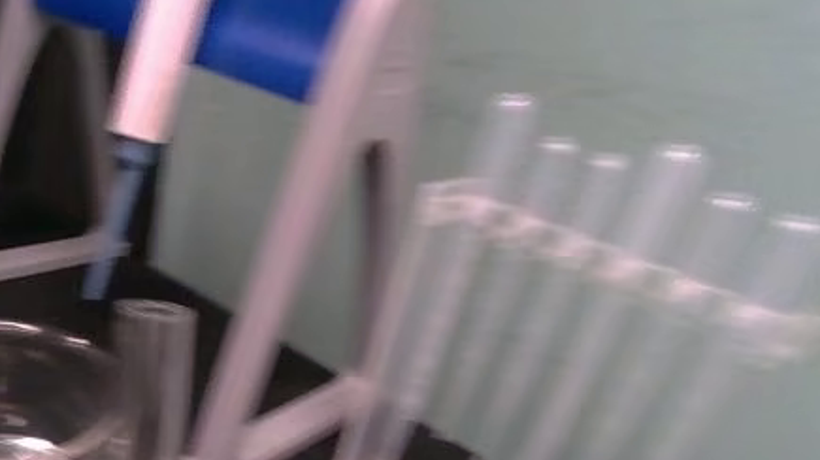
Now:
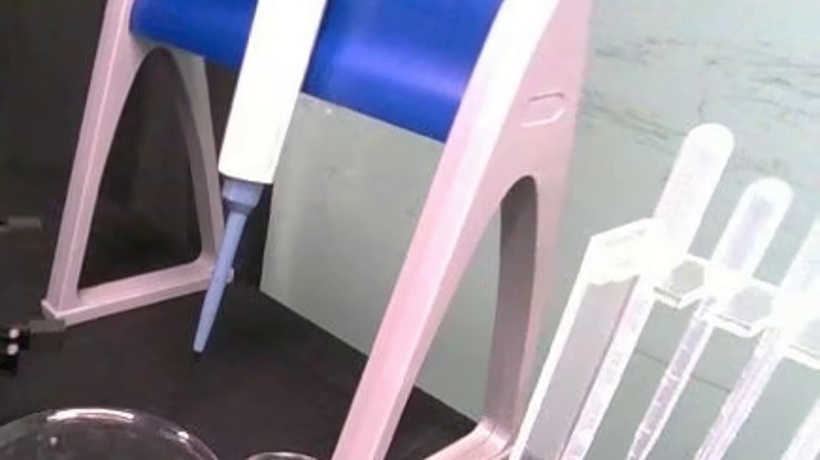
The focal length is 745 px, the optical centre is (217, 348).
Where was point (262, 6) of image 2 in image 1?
out of view
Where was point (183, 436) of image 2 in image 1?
[81, 343]
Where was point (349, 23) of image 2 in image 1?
[231, 3]
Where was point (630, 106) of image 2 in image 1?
[479, 109]
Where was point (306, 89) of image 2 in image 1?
[192, 60]
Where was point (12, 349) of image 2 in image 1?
out of view
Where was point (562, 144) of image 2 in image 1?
[407, 114]
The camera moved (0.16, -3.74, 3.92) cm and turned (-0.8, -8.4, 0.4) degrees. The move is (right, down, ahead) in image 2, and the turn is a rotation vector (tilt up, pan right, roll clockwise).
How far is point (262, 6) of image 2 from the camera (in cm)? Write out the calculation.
In image 1: out of view, so can't triangulate
Depth ≈ 33.8 cm
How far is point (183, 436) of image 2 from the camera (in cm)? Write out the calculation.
In image 1: (81, 343)
Lens distortion: small
With the camera's turn undone = (81, 343) rotated by (0.8, 8.4, -0.4) degrees = (192, 333)
Shift in y = 333 - 436 = -103 px
Pixels from centre = 333 - 348 = -15 px
Depth = (focal length × move down - pixels from centre × move ahead) / shift = (745 × (-3.74) - (-15) × 3.92) / (-103) = (-2786.3 - (-58.8)) / (-103) = -2727.5 / (-103) = 26.5 cm
